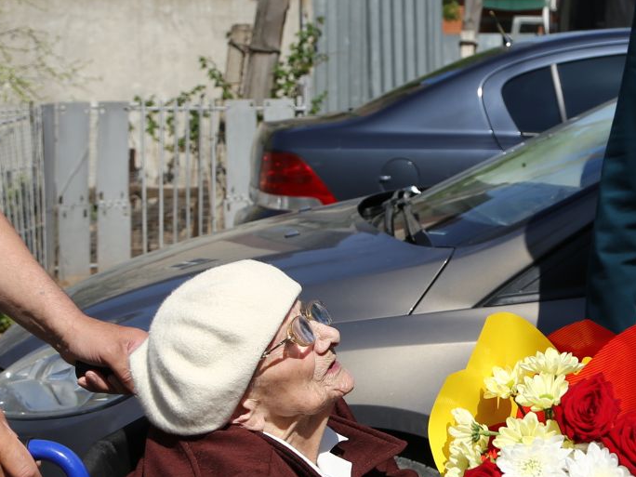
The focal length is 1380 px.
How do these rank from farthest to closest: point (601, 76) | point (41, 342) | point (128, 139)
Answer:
point (128, 139) > point (601, 76) > point (41, 342)

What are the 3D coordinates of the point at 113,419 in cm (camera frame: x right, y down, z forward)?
(-52, 46, 357)

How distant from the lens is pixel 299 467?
2.23 metres

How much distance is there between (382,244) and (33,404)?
1.08 m

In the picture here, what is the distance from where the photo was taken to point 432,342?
11.3 feet

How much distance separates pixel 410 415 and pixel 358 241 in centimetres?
92

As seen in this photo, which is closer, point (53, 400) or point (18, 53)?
point (53, 400)

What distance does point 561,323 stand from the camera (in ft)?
11.4

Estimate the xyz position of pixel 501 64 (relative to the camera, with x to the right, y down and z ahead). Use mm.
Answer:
(946, -893, 7078)

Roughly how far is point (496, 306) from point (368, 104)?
4.21 metres

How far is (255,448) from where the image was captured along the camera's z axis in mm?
2221

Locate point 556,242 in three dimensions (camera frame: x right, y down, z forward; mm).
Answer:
(623, 10, 3570)

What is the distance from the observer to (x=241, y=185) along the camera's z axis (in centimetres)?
967

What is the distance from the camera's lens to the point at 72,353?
250cm

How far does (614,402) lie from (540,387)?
5.6 inches

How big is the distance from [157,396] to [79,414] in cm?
143

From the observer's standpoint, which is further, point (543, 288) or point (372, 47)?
point (372, 47)

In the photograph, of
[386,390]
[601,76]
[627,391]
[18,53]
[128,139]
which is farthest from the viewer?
[18,53]

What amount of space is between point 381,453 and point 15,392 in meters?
1.62

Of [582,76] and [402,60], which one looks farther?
[402,60]

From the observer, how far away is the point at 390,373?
11.1 feet

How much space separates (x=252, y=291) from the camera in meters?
2.33

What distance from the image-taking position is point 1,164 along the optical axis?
8125 mm
